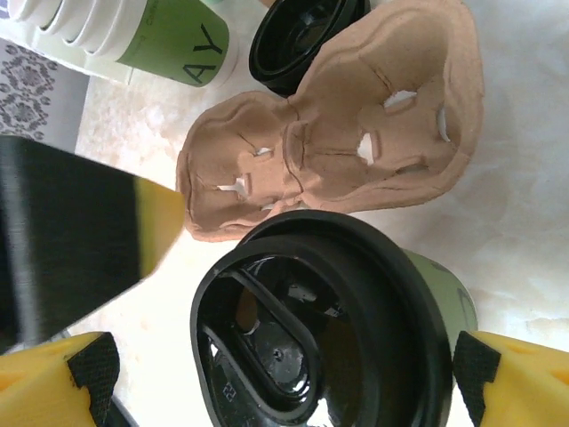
Trimming the picture strip by strip from its top, does the black lid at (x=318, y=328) survive longer than the brown pulp cup carrier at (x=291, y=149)?
Yes
Zoomed in at the bottom of this image and scrolling up, which of the brown pulp cup carrier or the black lid comes into view first?
The black lid
In a depth map from this camera where larger values mean farther, would the black lid have a larger value than the brown pulp cup carrier?
No
